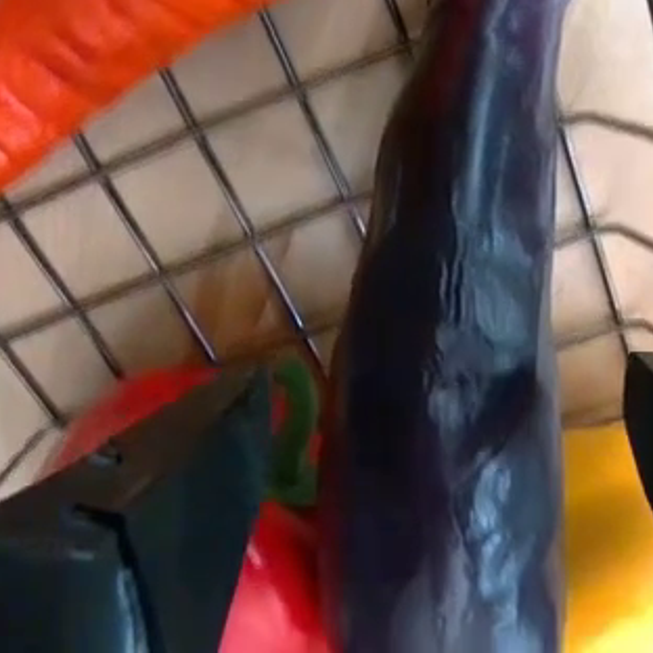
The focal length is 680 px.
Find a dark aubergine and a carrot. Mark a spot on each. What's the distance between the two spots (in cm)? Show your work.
Dark aubergine: pixel (453, 319), depth ≈ 10.9 cm
Carrot: pixel (84, 44), depth ≈ 11.4 cm
Difference in the image plane ≈ 7.7 cm
Depth difference = 11.4 − 10.9 = 0.5 cm
Total distance = √(difference in the image plane² + depth difference²) = √(7.7² + 0.5²) = 7.7 cm
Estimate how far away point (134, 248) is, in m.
0.169
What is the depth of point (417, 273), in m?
0.111
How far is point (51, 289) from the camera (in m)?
0.174
